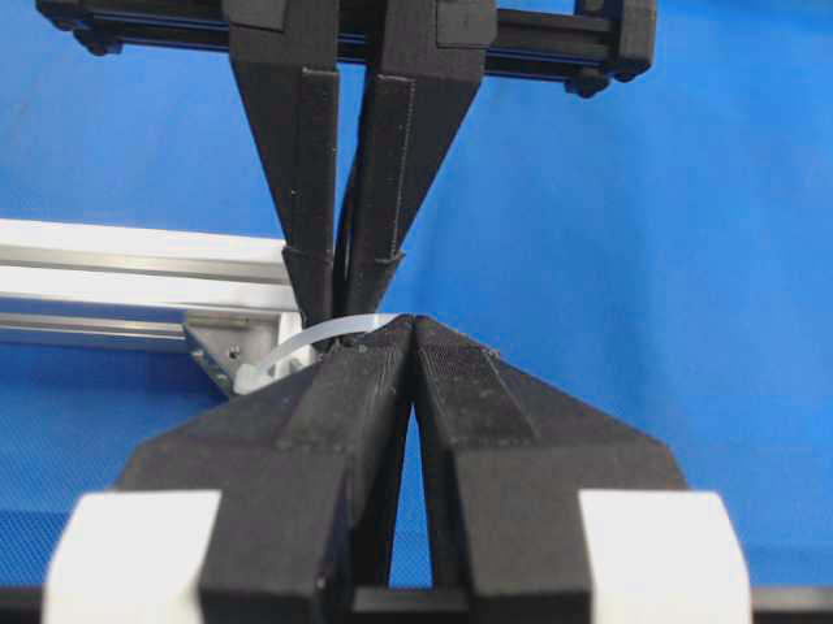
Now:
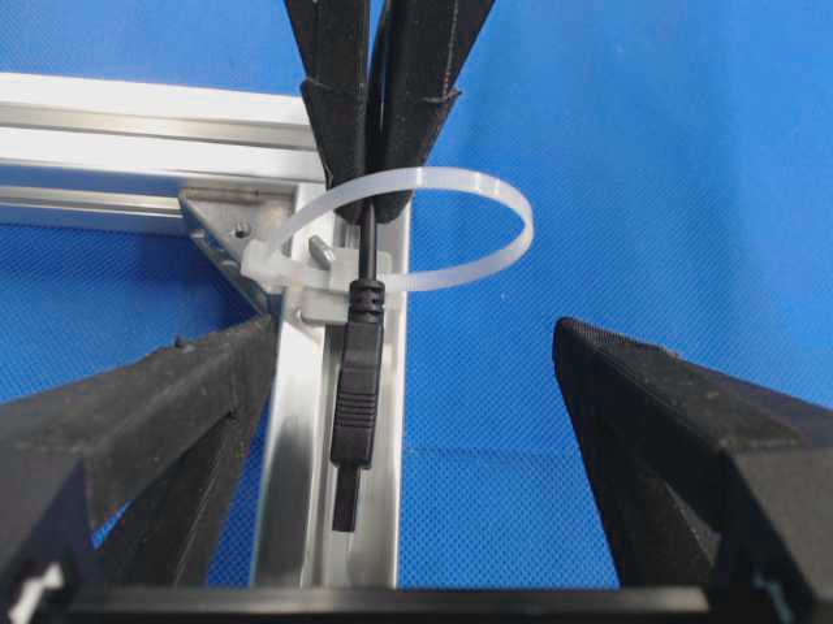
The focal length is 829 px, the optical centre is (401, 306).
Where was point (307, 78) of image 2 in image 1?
[287, 245]
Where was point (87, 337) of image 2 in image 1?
[104, 440]
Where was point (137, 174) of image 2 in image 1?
[148, 307]
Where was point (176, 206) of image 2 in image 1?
[178, 329]
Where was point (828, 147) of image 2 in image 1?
[727, 267]
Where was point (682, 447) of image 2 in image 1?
on the gripper
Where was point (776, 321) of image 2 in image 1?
[680, 418]
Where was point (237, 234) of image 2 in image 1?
[231, 355]
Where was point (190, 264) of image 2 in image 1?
[190, 376]
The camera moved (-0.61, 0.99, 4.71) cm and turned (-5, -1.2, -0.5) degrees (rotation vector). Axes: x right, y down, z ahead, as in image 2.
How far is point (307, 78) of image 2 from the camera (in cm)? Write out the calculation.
Match in image 1: (287, 245)
Lens distortion: small
Corrected for the turn = (287, 245) rotated by (5, 1.2, 0.5) degrees = (304, 171)
Parallax in y = 171 - 78 = 93 px
Pixels from centre = 171 - 306 = -135 px
Depth = (focal length · move down - pixels from centre · move ahead) / parallax = (829 · 0.99 - (-135) · 4.71) / 93 = (820.71 - (-635.85)) / 93 = 1456.56 / 93 = 15.7 cm
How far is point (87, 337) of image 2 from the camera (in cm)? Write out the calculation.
Match in image 1: (104, 440)
Lens distortion: small
Corrected for the turn = (104, 440) rotated by (5, 1.2, 0.5) degrees = (125, 363)
Parallax in x = 125 - 87 = 38 px
Pixels from centre = 125 - 401 = -276 px
Depth = (focal length · move right - pixels from centre · move ahead) / parallax = (829 · (-0.61) - (-276) · 4.71) / 38 = (-505.69 - (-1299.96)) / 38 = 794.27 / 38 = 20.9 cm
